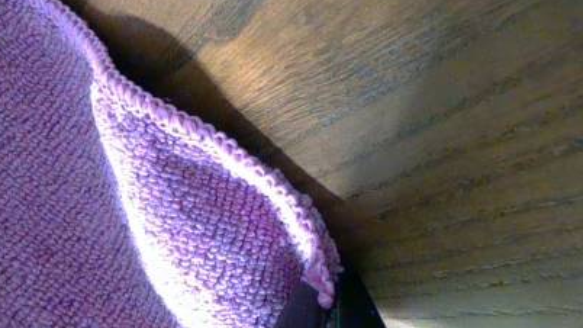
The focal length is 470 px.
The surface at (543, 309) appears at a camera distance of 2.6 inches.
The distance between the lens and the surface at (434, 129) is 2.4 inches.
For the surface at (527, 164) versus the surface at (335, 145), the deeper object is the surface at (335, 145).
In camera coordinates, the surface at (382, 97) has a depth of 2.6 inches.
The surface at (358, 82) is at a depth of 2.6 inches.
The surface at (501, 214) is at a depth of 2.4 inches.
